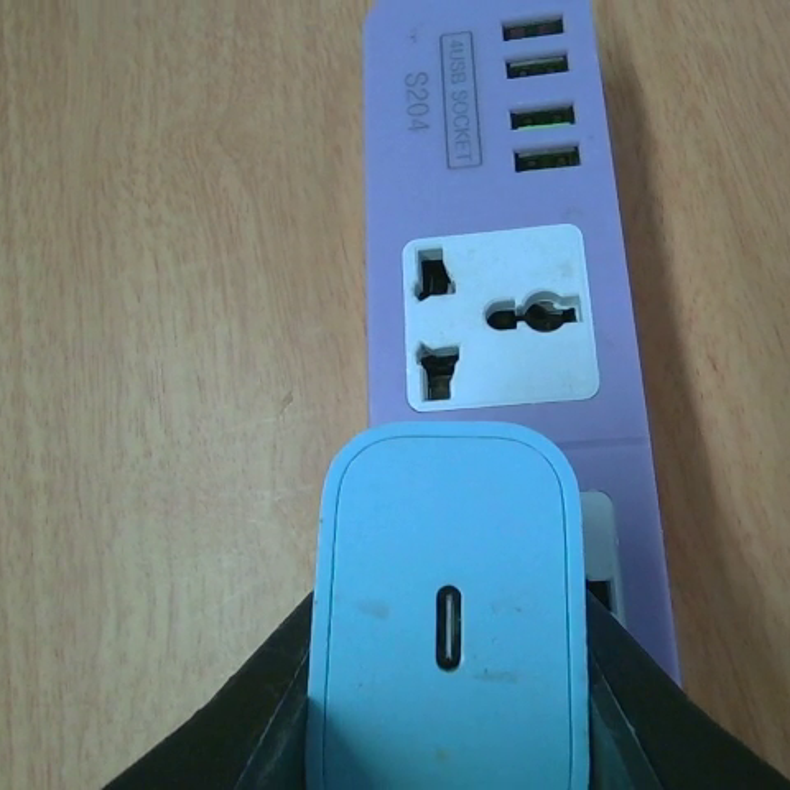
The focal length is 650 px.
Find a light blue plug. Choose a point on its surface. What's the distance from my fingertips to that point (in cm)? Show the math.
Where the fingertips would meet: pixel (447, 619), depth ≈ 9.5 cm
Light blue plug: pixel (450, 654), depth ≈ 6.4 cm
Forward = object depth - fingertip depth = 6.4 - 9.5 = -3.1 cm
Right of the fingertips ≈ 0.0 cm
Down from the fingertips ≈ -0.8 cm
Straight-line distance = √(forward² + right² + down²) = √((-3.1)² + 0.0² + (-0.8)²) = 3.2 cm
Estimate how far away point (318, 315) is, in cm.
15.6
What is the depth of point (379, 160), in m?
0.130
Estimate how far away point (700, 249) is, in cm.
14.8
